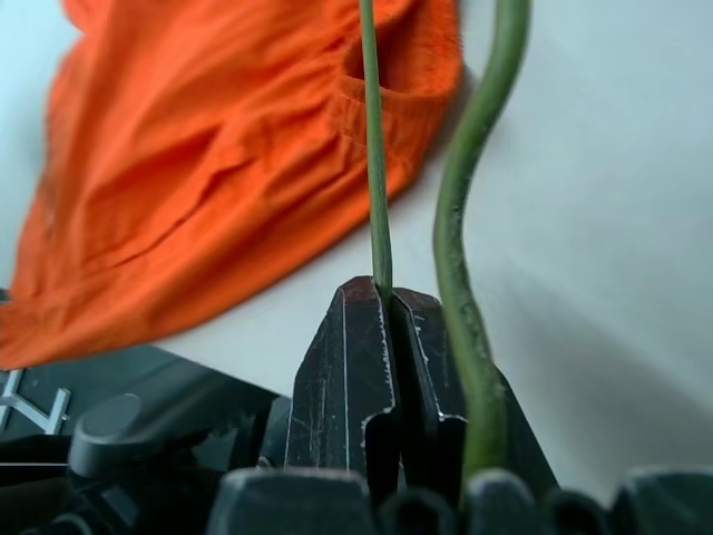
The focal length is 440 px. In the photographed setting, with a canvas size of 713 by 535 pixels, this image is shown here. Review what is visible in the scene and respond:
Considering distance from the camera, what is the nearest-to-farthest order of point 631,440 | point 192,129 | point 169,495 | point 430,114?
point 631,440 → point 430,114 → point 192,129 → point 169,495

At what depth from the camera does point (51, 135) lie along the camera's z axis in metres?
0.339

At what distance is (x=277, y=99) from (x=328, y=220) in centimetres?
6.8

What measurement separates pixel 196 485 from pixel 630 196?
1.220 ft

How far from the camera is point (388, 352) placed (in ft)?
0.210

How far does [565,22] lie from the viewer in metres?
0.170

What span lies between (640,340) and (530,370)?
0.033 metres

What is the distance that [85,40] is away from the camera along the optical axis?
1.057 feet

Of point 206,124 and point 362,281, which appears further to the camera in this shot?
point 206,124

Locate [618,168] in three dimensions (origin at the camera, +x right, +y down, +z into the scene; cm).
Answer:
(9.0, -3.2, 14.7)

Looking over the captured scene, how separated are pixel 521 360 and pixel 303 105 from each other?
0.140 metres

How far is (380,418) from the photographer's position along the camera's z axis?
5.6cm

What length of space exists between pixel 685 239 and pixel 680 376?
0.135ft

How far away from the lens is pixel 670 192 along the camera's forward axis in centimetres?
13.8

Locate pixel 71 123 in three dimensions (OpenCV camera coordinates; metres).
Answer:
(-0.201, -0.102, 0.313)

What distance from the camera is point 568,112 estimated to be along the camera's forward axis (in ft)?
0.527

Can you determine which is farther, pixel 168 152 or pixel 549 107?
pixel 168 152

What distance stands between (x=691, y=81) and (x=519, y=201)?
0.210ft

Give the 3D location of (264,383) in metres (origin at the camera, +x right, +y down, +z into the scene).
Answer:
(-0.039, 0.054, 0.197)

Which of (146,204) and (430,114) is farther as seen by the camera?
(146,204)

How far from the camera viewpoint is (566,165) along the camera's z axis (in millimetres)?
156

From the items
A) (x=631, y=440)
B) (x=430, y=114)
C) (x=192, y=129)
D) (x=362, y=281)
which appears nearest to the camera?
(x=362, y=281)

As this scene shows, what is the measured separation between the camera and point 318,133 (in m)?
0.190
